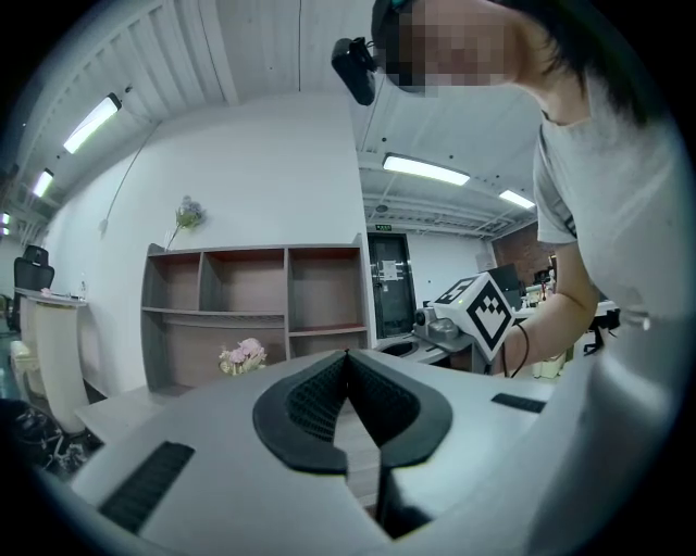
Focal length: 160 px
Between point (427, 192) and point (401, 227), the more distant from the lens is point (401, 227).
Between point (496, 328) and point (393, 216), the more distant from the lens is point (393, 216).
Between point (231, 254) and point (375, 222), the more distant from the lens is point (375, 222).
